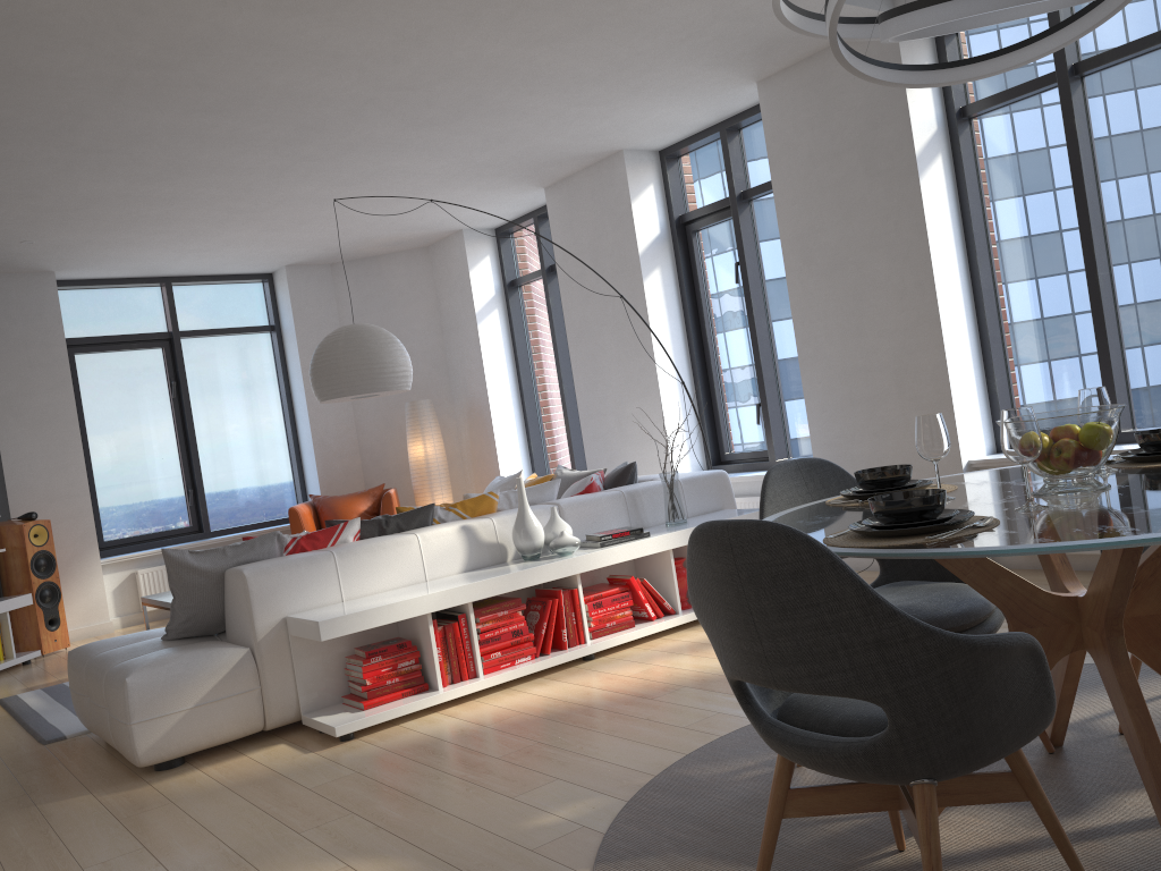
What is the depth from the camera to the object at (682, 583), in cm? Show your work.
Opposite edges: (679, 557), (685, 609)
Actual size across the view ≈ 27.6 cm
Size in pixels = √((685 - 679)² + (609 - 557)²) = 52 px
Focal length ≈ 1010 px
Distance from the camera = focal length · actual size / size in pixels = 1010 · 27.6 / 52 = 536.1 cm
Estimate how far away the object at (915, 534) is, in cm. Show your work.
Opposite edges: (830, 537), (997, 519)
Actual size across the view ≈ 35.5 cm
Size in pixels = √((997 - 830)² + (537 - 519)²) = 168 px
Distance from the camera = focal length · actual size / size in pixels = 1010 · 35.5 / 168 = 213.4 cm
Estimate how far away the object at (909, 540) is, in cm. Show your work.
Opposite edges: (824, 539), (996, 527)
Actual size across the view ≈ 36.6 cm
Size in pixels = √((996 - 824)² + (539 - 527)²) = 172 px
Distance from the camera = focal length · actual size / size in pixels = 1010 · 36.6 / 172 = 214.9 cm
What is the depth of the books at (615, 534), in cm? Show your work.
Opposite edges: (585, 541), (643, 529)
Actual size across the view ≈ 29.7 cm
Size in pixels = √((643 - 585)² + (541 - 529)²) = 59 px
Distance from the camera = focal length · actual size / size in pixels = 1010 · 29.7 / 59 = 508.4 cm
